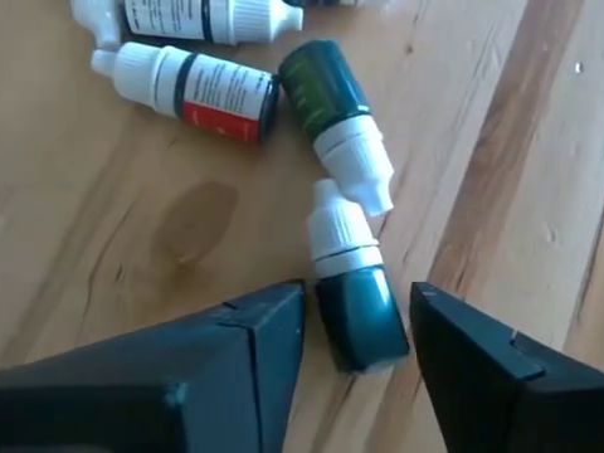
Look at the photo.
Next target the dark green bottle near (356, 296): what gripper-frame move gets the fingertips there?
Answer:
0.3 centimeters left, then 0.7 centimeters up, then 1.2 centimeters back
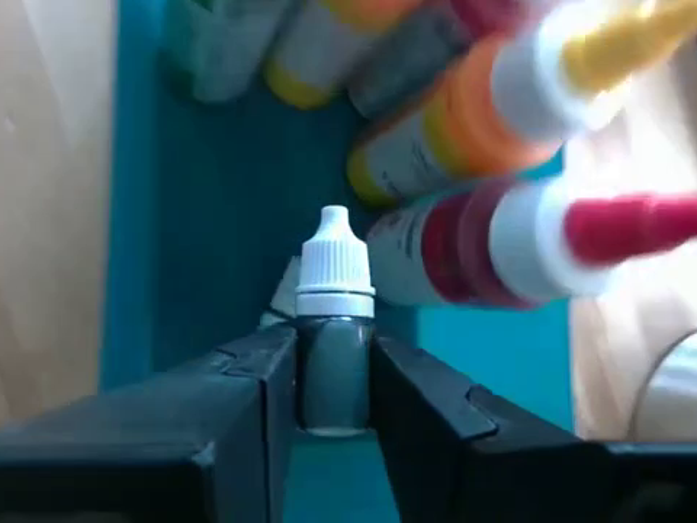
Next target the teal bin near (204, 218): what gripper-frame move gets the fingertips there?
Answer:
4.4 centimeters left, then 1.0 centimeters up, then 7.4 centimeters forward
